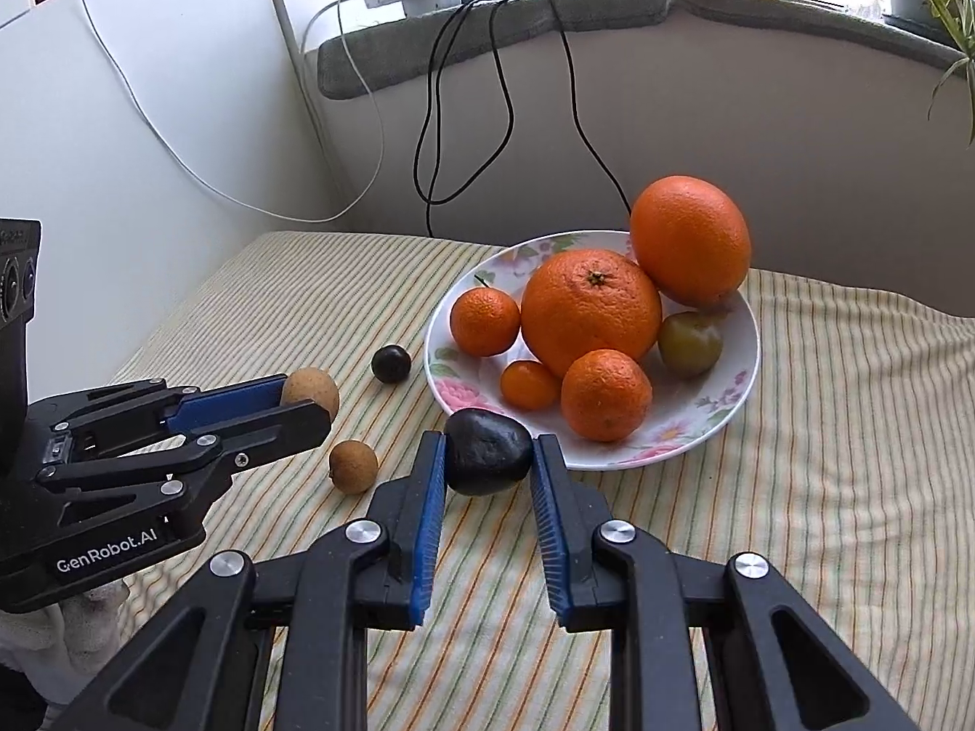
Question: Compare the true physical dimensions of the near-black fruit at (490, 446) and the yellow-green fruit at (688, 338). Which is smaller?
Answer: near-black fruit

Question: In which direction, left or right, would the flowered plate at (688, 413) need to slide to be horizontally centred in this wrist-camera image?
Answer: left

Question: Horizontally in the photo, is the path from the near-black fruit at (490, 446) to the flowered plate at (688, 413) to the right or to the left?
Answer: right

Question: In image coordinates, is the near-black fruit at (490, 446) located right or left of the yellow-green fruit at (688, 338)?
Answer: left

